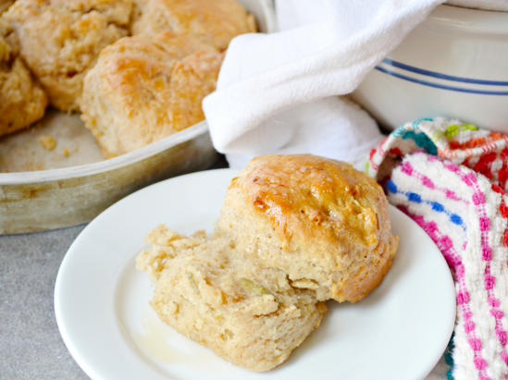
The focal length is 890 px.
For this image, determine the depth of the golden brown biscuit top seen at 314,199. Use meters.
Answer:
roughly 0.345 m
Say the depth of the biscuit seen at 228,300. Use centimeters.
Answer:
roughly 32.8 cm
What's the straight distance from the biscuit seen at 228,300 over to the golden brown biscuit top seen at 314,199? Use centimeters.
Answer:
roughly 5.2 cm
